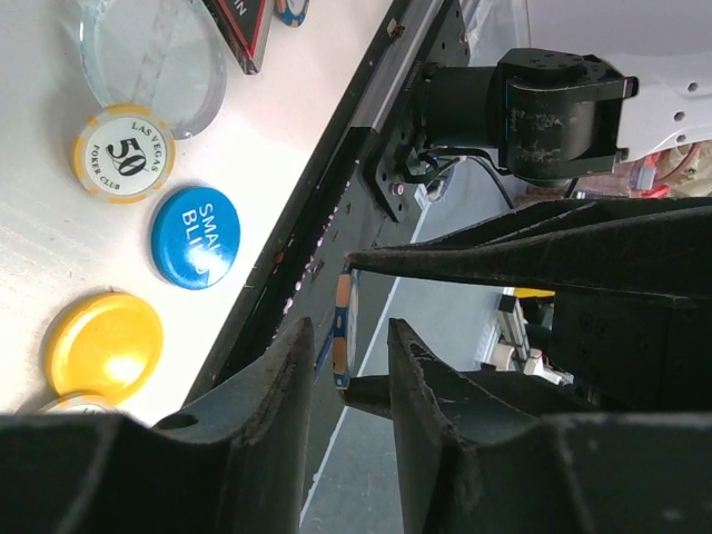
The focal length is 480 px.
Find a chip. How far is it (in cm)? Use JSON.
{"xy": [125, 145], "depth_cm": 18.4}
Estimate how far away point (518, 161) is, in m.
0.340
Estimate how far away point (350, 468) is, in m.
0.423
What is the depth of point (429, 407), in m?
0.077
